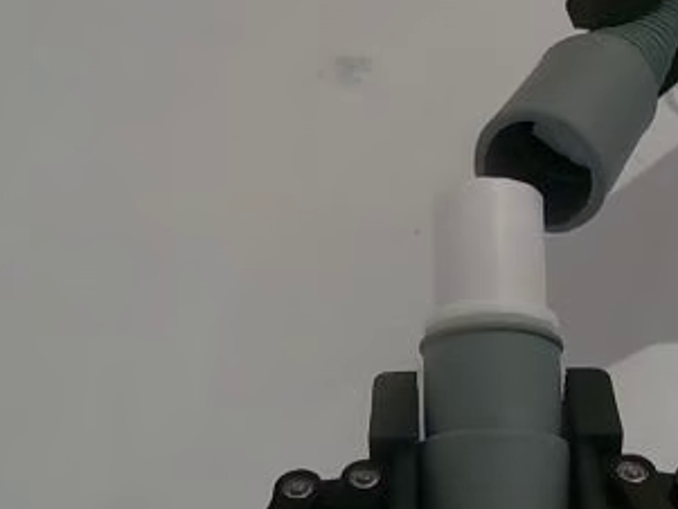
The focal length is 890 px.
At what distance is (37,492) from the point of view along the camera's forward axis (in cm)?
31.6

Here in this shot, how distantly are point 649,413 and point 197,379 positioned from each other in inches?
6.55

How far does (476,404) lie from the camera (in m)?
0.154

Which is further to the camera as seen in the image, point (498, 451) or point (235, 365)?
point (235, 365)

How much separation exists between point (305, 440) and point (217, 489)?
3.5 centimetres

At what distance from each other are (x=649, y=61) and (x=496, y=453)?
0.323ft

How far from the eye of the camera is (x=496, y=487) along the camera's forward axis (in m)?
0.147

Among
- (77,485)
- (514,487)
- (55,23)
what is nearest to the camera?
(514,487)

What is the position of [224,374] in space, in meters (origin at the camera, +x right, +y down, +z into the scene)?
(-0.042, 0.045, 0.339)

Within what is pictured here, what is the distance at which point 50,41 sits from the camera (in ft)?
1.514

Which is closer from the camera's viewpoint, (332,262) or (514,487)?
(514,487)

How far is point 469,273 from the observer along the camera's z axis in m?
0.162

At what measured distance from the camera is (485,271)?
160 mm

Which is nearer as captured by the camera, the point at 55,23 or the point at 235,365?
the point at 235,365

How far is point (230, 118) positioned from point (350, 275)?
10.5 centimetres

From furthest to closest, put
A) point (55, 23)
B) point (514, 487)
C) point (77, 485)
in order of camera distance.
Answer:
point (55, 23), point (77, 485), point (514, 487)

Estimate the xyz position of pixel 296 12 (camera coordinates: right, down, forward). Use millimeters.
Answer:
(-20, -121, 458)

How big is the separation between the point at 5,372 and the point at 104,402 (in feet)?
0.135

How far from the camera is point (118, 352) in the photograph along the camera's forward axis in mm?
349

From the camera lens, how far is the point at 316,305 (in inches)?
13.98

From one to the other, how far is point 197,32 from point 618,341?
262 millimetres

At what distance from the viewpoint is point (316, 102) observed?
0.420m

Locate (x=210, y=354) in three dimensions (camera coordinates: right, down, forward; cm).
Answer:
(-4.8, 3.8, 34.5)
